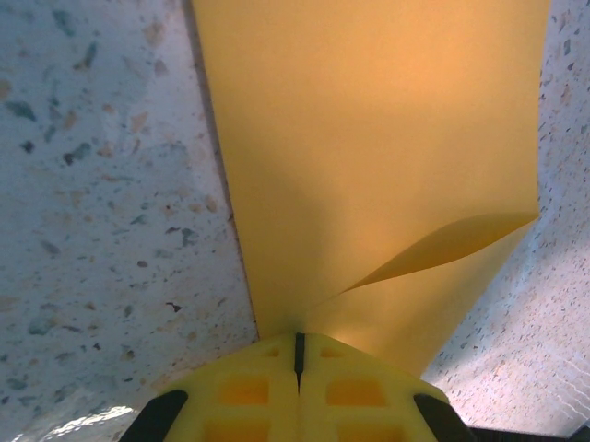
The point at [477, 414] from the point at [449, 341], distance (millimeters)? 90
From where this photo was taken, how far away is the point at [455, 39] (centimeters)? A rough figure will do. 8
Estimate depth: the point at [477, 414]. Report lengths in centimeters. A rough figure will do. 20
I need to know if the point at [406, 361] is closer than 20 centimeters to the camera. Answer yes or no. Yes
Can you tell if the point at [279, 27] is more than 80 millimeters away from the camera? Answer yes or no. No
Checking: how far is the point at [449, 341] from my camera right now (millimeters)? 142
